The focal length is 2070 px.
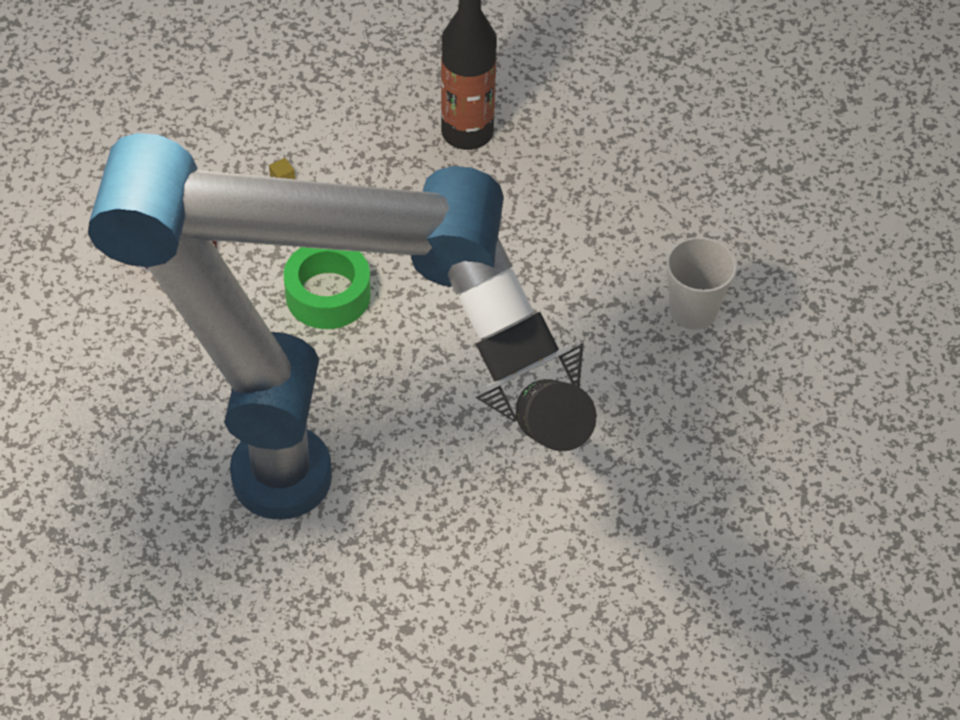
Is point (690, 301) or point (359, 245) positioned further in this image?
point (690, 301)

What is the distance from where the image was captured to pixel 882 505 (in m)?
2.621

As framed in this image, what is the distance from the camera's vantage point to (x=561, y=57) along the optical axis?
3067mm

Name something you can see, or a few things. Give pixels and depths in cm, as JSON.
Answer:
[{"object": "cup", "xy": [698, 280], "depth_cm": 279.4}]

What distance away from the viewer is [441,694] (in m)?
2.456

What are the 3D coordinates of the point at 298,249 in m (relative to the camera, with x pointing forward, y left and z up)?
(2.784, 0.244, 0.148)

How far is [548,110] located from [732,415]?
22.79 inches

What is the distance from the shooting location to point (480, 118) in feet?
9.545

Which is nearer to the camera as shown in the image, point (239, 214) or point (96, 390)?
point (239, 214)

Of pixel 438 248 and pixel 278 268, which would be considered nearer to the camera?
pixel 438 248

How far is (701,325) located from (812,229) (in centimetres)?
24.3

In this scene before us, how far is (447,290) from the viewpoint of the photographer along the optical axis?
2.809 metres

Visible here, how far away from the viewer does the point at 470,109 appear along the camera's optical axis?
2888mm

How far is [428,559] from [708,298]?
0.508 m

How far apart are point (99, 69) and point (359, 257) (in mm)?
553

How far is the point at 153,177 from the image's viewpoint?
2168mm

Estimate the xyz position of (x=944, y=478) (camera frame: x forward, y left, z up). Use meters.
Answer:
(2.646, -0.593, -0.151)

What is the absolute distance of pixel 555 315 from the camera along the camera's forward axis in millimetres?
2787
